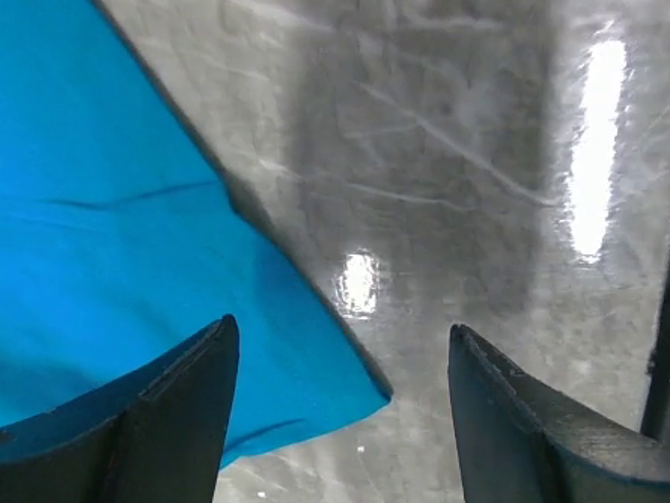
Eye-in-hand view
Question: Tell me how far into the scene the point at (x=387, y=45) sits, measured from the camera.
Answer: 13.5 centimeters

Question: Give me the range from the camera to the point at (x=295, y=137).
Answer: 14.9 centimeters

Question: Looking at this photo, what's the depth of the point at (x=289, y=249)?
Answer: 16.3 centimeters

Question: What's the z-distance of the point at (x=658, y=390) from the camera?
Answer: 15.6 centimeters

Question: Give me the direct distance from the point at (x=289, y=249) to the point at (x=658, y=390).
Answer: 10.9 centimeters

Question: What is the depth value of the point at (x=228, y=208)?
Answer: 16.1 centimeters

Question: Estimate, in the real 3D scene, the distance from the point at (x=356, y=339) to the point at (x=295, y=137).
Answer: 6.0 centimeters

